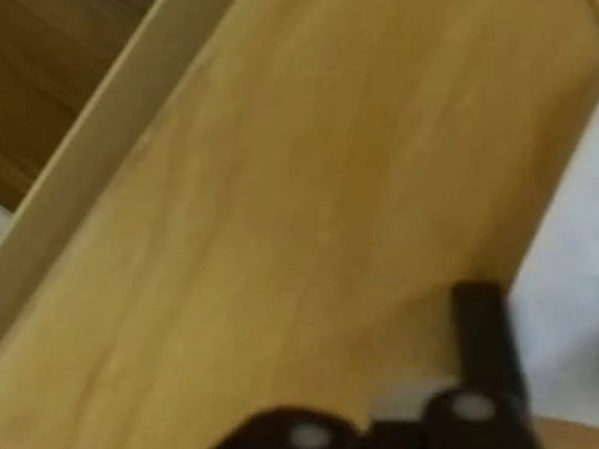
**Question:** How far off is the surface at 42,280 from whoever took this picture in cm? A rough figure will do. Write numbers in words.
**Answer:** Seventeen centimetres.

**Question:** How far off is the surface at 556,135 from whoever took this picture in cm? A rough figure will do. Write numbers in words.
**Answer:** Sixteen centimetres.

**Question:** How far off is the surface at 165,16 from whoever took this picture in cm? A rough figure will do. Write numbers in words.
**Answer:** Nineteen centimetres.

**Question:** How far off is the surface at 346,264 from whoever took this picture in cm? A rough figure will do. Write numbers in words.
**Answer:** Seventeen centimetres.

**Question:** How far off is the surface at 141,8 from whoever took this picture in cm? A rough figure will do. Write numbers in words.
**Answer:** Ninety-three centimetres.

**Question:** How far off is the surface at 460,37 from whoever took this picture in cm? A rough figure will do. Write numbers in words.
**Answer:** Sixteen centimetres.

**Question:** Where along the depth axis is the surface at 369,448, counting from the camera in cm? A rough figure will do. Write numbers in words.
**Answer:** Thirteen centimetres.

